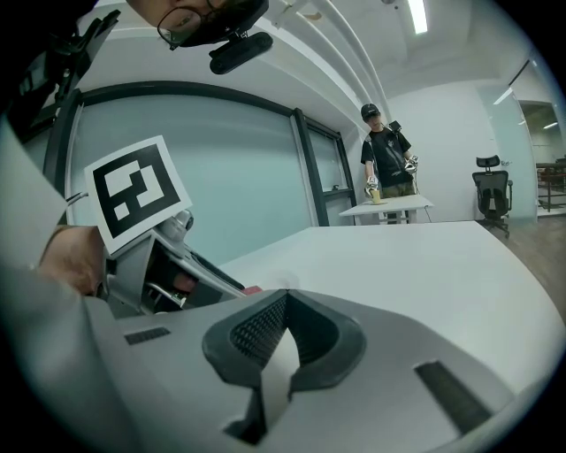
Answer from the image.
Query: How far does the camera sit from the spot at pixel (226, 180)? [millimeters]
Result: 724 mm
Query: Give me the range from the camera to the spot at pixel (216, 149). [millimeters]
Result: 674 mm
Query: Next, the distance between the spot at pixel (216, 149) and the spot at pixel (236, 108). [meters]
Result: 0.394 m
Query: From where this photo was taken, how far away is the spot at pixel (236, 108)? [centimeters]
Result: 74.0 cm
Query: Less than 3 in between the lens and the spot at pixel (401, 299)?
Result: No
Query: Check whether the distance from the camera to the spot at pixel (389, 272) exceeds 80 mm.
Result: Yes
